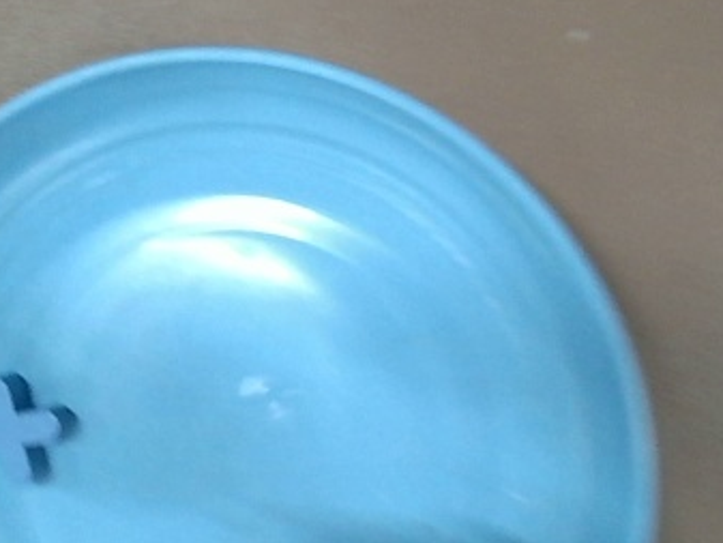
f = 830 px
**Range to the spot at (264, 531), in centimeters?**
20.8 centimeters

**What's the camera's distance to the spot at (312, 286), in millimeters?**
203 millimeters

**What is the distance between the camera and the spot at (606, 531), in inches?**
7.4 inches

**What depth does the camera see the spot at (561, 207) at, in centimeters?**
20.3 centimeters

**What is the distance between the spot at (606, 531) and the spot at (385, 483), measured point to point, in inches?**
2.1 inches

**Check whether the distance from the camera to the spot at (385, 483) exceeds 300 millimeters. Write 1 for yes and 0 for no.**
0

